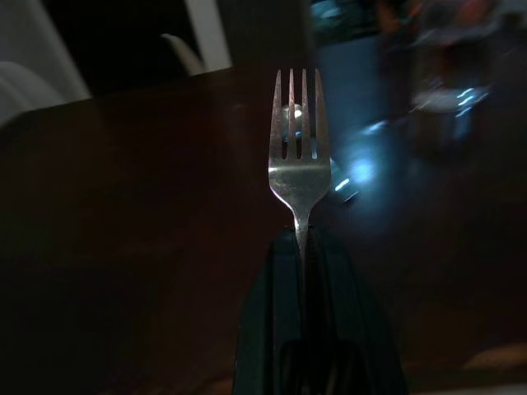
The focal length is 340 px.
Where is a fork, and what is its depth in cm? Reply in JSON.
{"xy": [299, 180], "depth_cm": 11.8}
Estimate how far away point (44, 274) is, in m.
0.296
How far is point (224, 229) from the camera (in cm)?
29.3
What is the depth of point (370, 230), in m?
0.246
